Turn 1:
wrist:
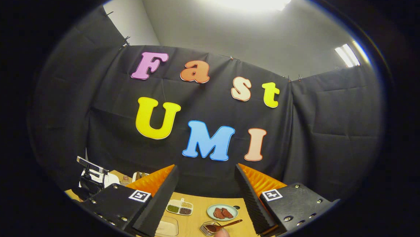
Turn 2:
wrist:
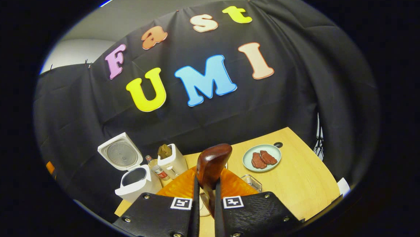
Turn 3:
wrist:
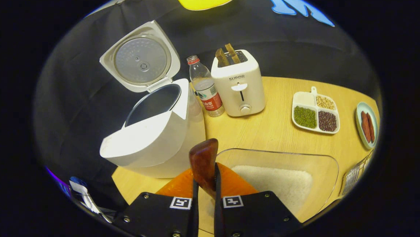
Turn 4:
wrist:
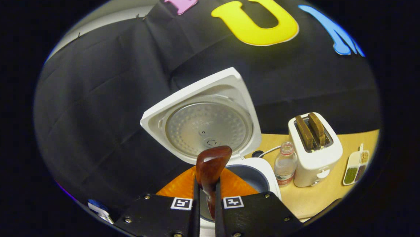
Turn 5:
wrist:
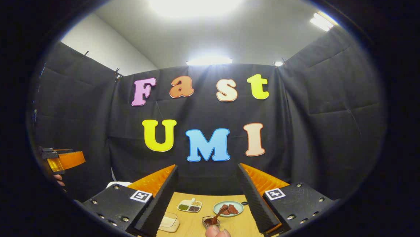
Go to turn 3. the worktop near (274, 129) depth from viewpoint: 10.8 in
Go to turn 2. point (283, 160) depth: 17.9 in
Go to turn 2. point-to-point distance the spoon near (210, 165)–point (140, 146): 40.0 in
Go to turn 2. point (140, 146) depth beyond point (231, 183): 30.4 in
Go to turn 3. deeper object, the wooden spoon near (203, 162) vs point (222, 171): Point (222, 171)
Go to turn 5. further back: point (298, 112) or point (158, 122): Point (158, 122)
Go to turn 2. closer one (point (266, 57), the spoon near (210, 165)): The spoon near (210, 165)
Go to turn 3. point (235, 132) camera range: 12.6 in
